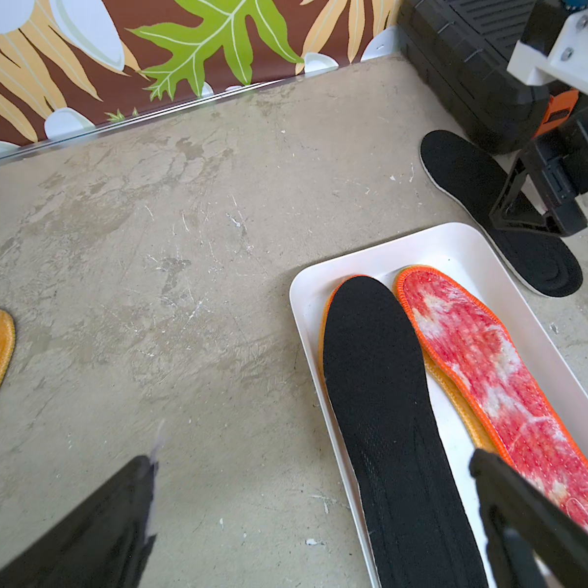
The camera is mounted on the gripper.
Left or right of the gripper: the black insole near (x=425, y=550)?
Pretty sure it's right.
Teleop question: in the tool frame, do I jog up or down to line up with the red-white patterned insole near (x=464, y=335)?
You'd move down.
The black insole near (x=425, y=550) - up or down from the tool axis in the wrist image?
It's down.
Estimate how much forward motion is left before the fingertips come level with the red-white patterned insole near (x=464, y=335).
Around 17 cm to go.
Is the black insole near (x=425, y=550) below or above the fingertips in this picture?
The black insole near (x=425, y=550) appears below the fingertips in the picture.
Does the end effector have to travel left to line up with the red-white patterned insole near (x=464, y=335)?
no
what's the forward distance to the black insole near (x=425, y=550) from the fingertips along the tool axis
Roughly 6 cm ahead of the tips.
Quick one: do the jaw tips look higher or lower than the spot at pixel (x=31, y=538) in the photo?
The jaw tips are higher in the photo.
